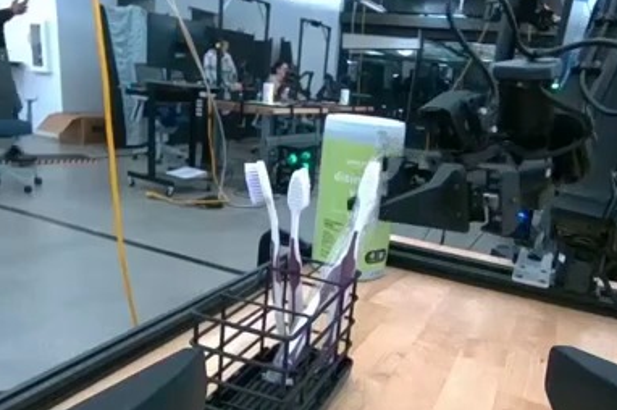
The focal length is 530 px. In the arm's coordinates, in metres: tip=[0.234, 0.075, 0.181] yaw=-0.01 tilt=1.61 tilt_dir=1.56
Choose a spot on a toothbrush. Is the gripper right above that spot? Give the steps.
Toothbrush: pixel (259, 181)
Going straight down, the gripper lands: below the image
Error right in the image: about -0.060 m
Error up in the image: about 0.286 m
Image right, in the arm's axes = (cos(yaw), sin(yaw)) = (cos(-0.01), sin(-0.01)) = (1.000, -0.010)
Image up, in the arm's axes = (-sin(yaw), cos(yaw)) = (0.010, 1.000)
Move = error right * image right + error up * image up = -0.060 * (1.000, -0.010) + 0.286 * (0.010, 1.000) = (-0.057, 0.287) m
New position = tip + move = (0.234, 0.075) + (-0.057, 0.287) = (0.177, 0.362) m
Distance to move = sqrt((-0.057)^2 + 0.287^2) = 0.293 m
Lined up (within 0.02 m)? 0.293 >= 0.02, so no
